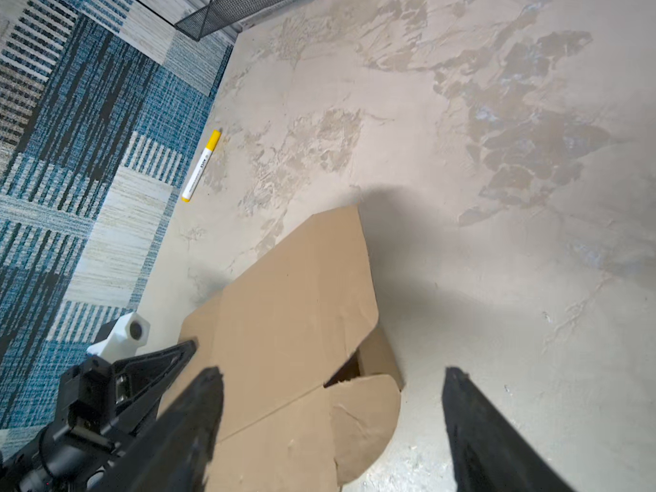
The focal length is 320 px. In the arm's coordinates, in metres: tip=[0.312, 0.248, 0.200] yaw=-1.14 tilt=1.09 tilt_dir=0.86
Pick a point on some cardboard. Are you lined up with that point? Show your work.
Cardboard: at (292, 337)
Spot straight below the gripper: (495, 383)
Error right in the picture ~ -0.109 m
Error up in the picture ~ 0.029 m
Picture right, in the arm's axes = (cos(yaw), sin(yaw)) = (cos(-1.14), sin(-1.14)) = (0.418, -0.909)
Picture up, in the arm's axes = (-sin(yaw), cos(yaw)) = (0.909, 0.418)
Move = error right * picture right + error up * picture up = -0.109 * (0.418, -0.909) + 0.029 * (0.909, 0.418) = (-0.019, 0.111) m
Goal = tip + move = (0.312, 0.248) + (-0.019, 0.111) = (0.293, 0.359) m
Distance to move = sqrt((-0.019)**2 + 0.111**2) = 0.113 m
Lined up (within 0.02 m)? 0.113 >= 0.02, so no
